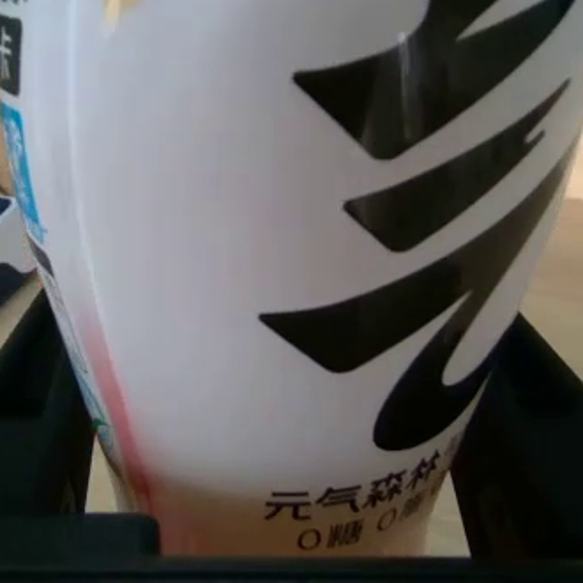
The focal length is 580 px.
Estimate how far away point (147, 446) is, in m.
0.074
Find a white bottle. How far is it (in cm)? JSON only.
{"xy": [294, 113], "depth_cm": 5.2}
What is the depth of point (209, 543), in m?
0.081
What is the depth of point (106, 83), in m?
0.052
